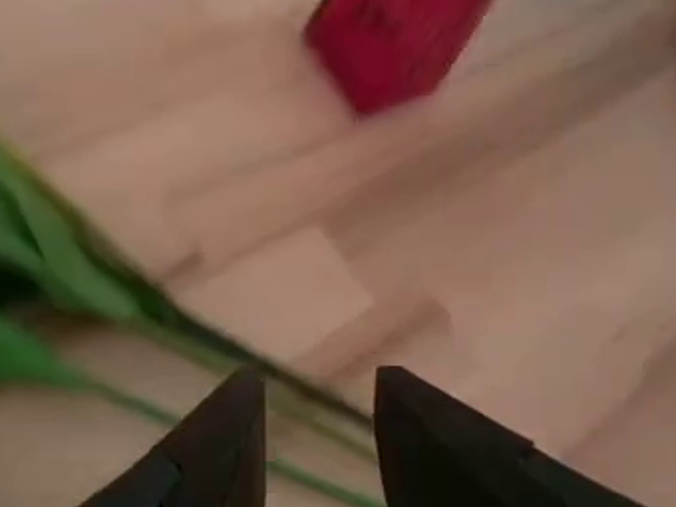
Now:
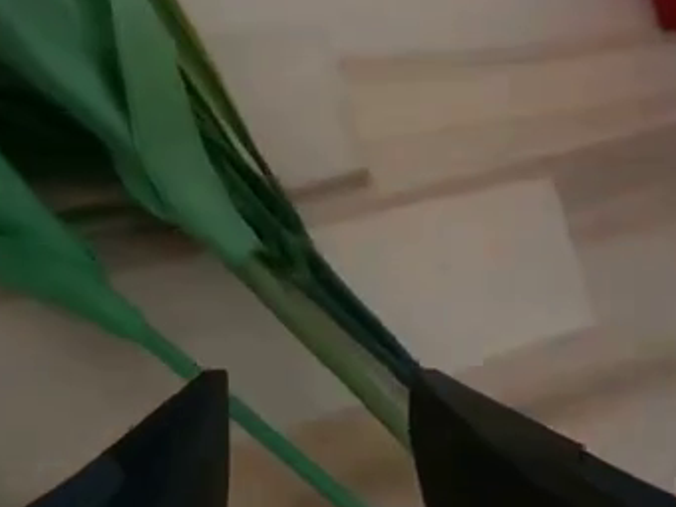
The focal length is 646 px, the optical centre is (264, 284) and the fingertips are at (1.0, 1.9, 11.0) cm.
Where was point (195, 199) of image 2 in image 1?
[96, 286]
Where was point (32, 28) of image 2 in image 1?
out of view
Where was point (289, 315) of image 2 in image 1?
[176, 347]
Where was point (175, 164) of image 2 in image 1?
[74, 273]
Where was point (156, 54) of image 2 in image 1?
[49, 221]
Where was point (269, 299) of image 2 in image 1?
[161, 341]
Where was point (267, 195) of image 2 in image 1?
[141, 280]
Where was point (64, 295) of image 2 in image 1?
[32, 368]
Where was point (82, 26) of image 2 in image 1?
[4, 218]
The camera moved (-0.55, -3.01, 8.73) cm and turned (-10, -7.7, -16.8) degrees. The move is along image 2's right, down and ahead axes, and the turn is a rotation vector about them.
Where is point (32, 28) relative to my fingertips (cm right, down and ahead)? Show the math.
Match in image 1: out of view, so can't triangulate
Depth by eye: about 11.3 cm
Right of the camera = (x - centre x) * depth / focal length = (32 - 264) * 11.3 / 646 = -4.1 cm
Down from the camera = (y - centre y) * depth / focal length = (28 - 284) * 11.3 / 646 = -4.5 cm
Offset = (right, down, depth) - fingertips = (-4.1, -4.5, 11.3) - (1.0, 1.9, 11.0) = (-5.1, -6.4, 0.3) cm
Is that point where the fingertips would close? no
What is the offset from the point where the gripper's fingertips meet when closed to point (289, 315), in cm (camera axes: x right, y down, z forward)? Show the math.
Match in image 1: (176, 347)
Lens distortion: small
Without the rotation = (176, 347) rotated by (10, 7.7, 16.8) degrees = (264, 220)
Shift in y = 220 - 315 = -95 px
Pixels from centre = 220 - 284 = -64 px
Depth = (focal length * move down - pixels from centre * move ahead) / shift = (646 * (-3.01) - (-64) * 8.73) / (-95) = (-1944.46 - (-558.72)) / (-95) = -1385.74 / (-95) = 14.6 cm
Right of the camera = (x - centre x) * depth / focal length = (289 - 264) * 14.6 / 646 = 0.6 cm
Down from the camera = (y - centre y) * depth / focal length = (315 - 284) * 14.6 / 646 = 0.7 cm
Offset = (right, down, depth) - fingertips = (0.6, 0.7, 14.6) - (1.0, 1.9, 11.0) = (-0.4, -1.2, 3.6) cm
Is that point where the fingertips would close? no
